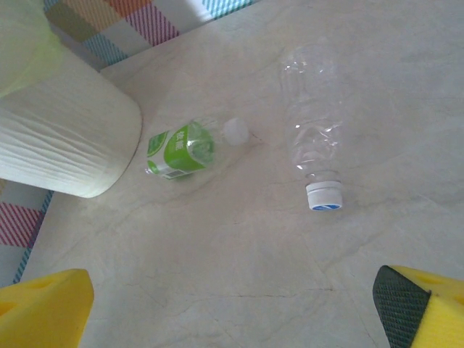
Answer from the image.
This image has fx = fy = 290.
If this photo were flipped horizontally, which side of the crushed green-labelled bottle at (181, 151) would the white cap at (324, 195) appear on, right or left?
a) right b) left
b)
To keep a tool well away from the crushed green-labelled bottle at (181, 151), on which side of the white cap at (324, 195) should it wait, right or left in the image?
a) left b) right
b)
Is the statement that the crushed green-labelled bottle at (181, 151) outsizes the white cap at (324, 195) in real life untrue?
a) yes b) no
b)
